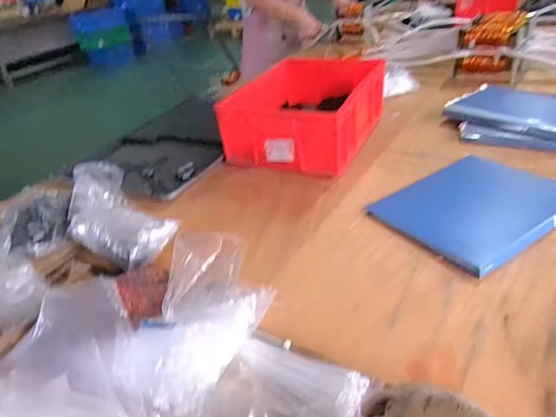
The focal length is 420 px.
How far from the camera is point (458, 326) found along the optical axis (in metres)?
0.538

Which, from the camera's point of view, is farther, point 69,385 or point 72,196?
point 72,196

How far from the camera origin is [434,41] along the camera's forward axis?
5.297 feet

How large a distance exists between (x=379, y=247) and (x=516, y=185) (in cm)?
30.8

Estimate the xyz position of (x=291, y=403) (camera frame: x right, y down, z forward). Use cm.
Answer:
(1.5, 22.3, 47.6)

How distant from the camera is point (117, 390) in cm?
48.9

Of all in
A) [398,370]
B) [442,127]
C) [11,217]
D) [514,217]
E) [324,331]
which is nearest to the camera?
[398,370]

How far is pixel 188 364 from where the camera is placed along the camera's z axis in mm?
500

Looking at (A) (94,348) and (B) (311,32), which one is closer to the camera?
(A) (94,348)

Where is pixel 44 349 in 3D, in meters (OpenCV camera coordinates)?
(-0.296, 0.179, 0.528)

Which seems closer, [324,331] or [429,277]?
[324,331]

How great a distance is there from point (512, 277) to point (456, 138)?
496 millimetres

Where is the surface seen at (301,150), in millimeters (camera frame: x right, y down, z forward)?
(51, -124, 894)

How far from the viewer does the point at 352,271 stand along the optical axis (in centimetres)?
65.2

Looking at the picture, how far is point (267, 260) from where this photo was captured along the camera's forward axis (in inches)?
27.49

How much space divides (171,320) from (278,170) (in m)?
0.483

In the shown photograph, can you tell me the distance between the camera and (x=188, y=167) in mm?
993

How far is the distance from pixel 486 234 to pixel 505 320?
184mm

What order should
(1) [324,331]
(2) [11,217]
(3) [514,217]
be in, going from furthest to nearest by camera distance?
1. (2) [11,217]
2. (3) [514,217]
3. (1) [324,331]

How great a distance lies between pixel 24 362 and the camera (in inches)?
21.19

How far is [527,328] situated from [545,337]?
20mm

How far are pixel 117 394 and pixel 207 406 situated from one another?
0.113 meters

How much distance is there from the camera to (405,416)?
32.9 centimetres
